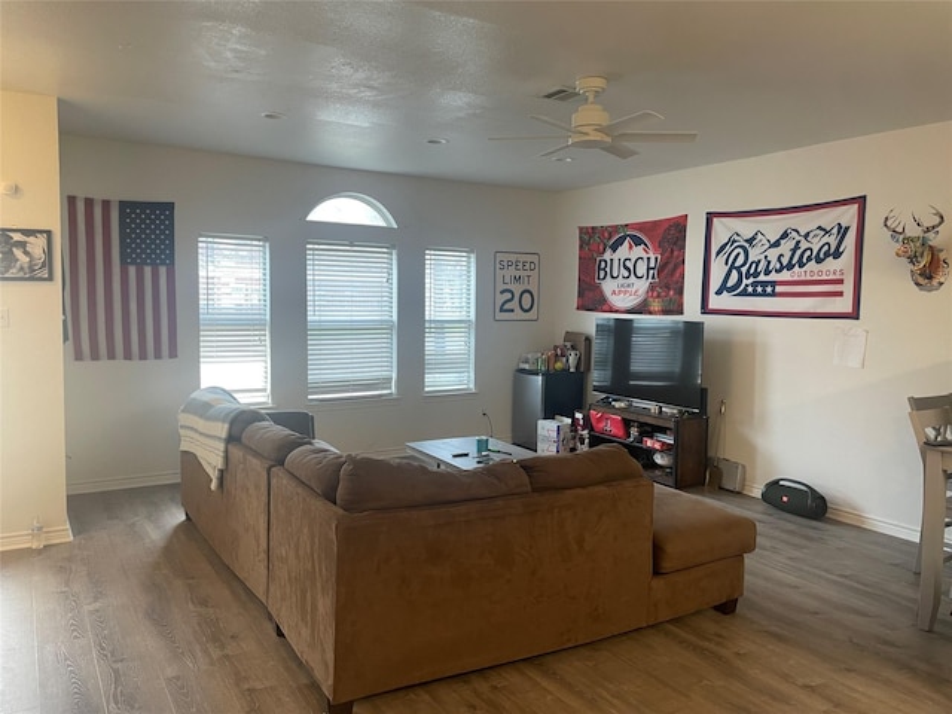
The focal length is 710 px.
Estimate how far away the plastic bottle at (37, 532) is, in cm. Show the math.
Edge pixels: (37, 518), (37, 549)
True span ≈ 18.4 cm
Apparent span = 549 − 518 = 31 px
Distance from the camera = focal length × true span ÷ apparent span = 710 × 18.4 ÷ 31 = 421.4 cm
